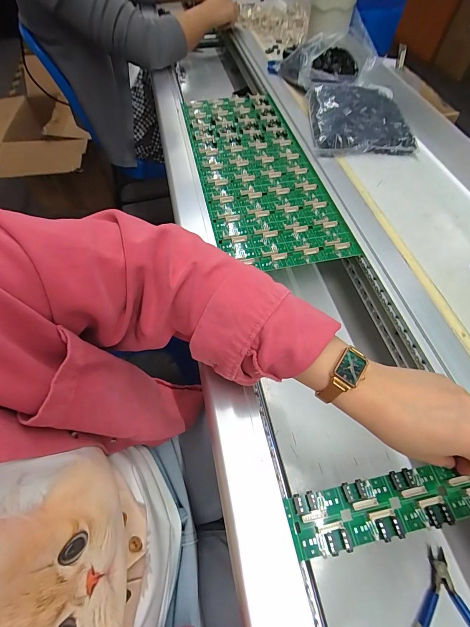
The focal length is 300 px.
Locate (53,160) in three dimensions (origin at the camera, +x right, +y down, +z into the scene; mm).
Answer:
(-768, -650, 1284)

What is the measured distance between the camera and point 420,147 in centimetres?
48.8

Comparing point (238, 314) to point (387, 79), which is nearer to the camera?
point (238, 314)

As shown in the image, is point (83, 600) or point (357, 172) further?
point (357, 172)

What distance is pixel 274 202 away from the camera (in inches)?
17.77

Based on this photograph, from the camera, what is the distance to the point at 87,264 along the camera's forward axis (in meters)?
0.202

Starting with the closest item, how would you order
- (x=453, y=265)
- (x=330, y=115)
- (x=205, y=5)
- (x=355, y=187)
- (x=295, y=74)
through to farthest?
(x=453, y=265) < (x=355, y=187) < (x=330, y=115) < (x=295, y=74) < (x=205, y=5)

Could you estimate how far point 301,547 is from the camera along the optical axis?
0.236 meters

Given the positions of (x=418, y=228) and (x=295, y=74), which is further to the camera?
(x=295, y=74)

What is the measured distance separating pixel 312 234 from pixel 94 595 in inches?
16.27

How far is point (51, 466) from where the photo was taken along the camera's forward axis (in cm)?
19.6

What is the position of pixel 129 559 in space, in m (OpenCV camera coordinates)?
(-0.088, 0.203, 0.251)

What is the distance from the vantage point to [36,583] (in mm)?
171

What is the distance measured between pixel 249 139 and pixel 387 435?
0.522m

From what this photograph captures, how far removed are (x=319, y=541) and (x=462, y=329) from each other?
25.6 centimetres

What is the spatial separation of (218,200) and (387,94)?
1.201ft

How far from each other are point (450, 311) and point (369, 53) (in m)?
0.522

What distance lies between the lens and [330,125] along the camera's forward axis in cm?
49.8

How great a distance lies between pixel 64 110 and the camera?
50.73 inches

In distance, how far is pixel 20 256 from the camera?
175 millimetres

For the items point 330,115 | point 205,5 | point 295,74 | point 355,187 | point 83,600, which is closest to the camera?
point 83,600

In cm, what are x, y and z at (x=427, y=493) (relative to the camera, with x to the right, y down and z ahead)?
(16.0, 15.0, 25.2)

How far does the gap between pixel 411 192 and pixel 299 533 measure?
461 millimetres
